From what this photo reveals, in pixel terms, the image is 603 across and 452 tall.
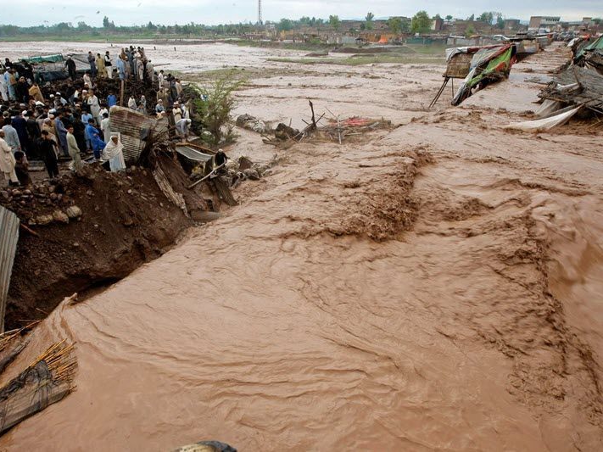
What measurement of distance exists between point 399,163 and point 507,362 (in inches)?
227

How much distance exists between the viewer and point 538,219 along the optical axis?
6115 mm

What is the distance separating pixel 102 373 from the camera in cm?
375

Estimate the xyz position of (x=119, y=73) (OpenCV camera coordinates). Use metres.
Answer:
(-8.59, -7.18, 17.34)

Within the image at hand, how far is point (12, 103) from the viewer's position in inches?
530

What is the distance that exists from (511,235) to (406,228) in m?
1.70

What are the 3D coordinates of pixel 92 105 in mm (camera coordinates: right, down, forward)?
(-6929, -3982, 12161)

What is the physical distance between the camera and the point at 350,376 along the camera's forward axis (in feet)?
12.0

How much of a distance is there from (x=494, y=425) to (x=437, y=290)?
82.8 inches

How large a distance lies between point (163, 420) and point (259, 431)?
869 millimetres

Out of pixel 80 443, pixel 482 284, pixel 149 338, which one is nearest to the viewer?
pixel 80 443

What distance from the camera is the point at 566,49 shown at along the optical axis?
128 feet

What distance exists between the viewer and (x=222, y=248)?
6.34 meters

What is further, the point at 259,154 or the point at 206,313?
the point at 259,154

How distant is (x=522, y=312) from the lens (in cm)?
465

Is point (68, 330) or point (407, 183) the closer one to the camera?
point (68, 330)

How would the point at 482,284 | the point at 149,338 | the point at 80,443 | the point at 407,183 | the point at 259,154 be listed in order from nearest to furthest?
the point at 80,443, the point at 149,338, the point at 482,284, the point at 407,183, the point at 259,154

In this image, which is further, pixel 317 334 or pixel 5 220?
pixel 5 220

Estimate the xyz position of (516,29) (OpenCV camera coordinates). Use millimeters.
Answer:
(44912, -41091, 78991)

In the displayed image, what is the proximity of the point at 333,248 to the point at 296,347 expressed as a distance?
2.42 m

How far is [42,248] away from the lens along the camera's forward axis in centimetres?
614

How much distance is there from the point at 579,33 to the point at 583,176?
201 feet

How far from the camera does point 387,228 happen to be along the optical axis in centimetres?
673
